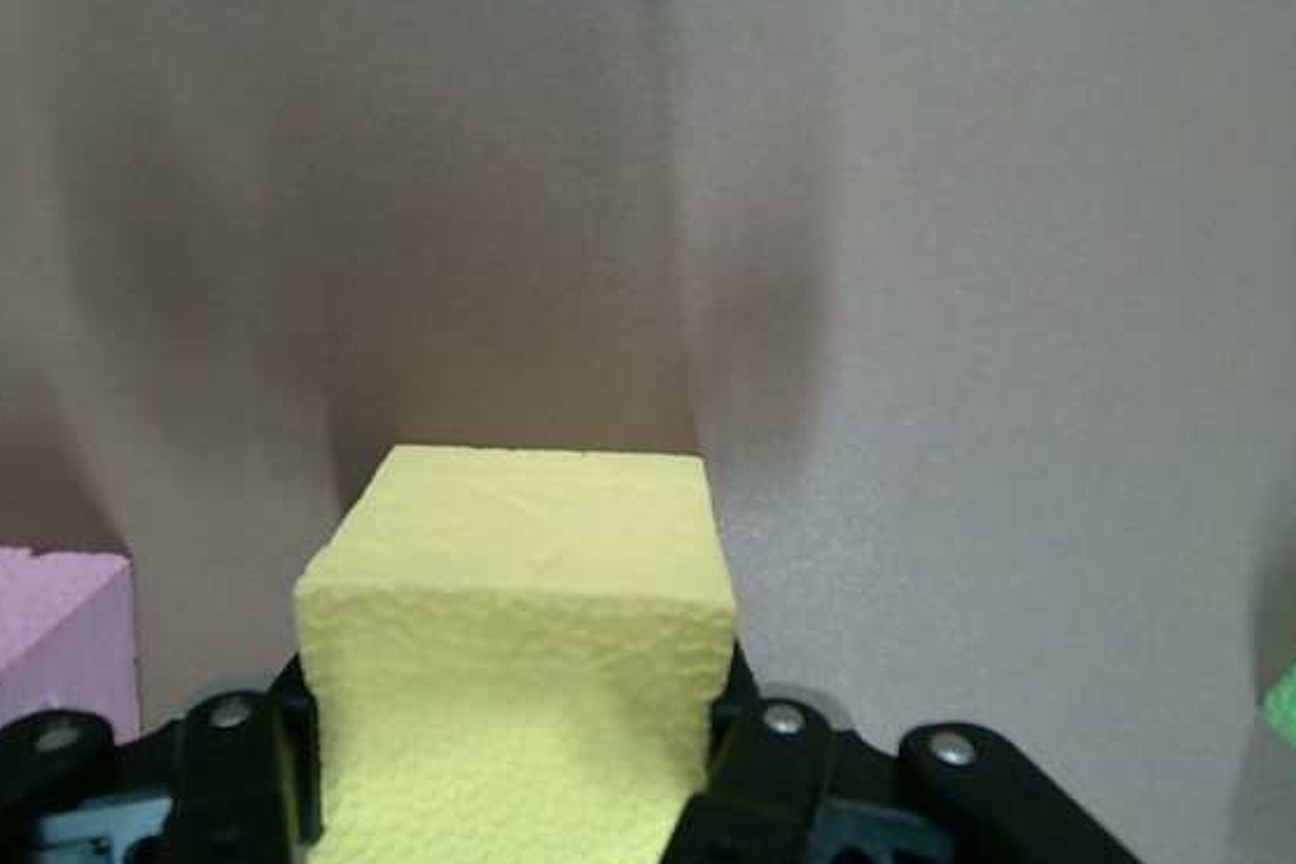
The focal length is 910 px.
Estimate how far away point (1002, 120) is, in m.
0.162
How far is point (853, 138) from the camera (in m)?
0.164
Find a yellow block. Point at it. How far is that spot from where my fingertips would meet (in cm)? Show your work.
Where the fingertips would meet: pixel (531, 665), depth ≈ 16.4 cm
Yellow block: pixel (517, 617), depth ≈ 11.7 cm
Ahead = object depth - fingertip depth = 11.7 - 16.4 = -4.7 cm
Right of the fingertips ≈ 0.1 cm
Down from the fingertips ≈ -2.4 cm
Straight-line distance = √(ahead² + right² + down²) = √((-4.7)² + 0.1² + (-2.4)²) = 5.3 cm
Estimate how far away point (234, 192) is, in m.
0.171
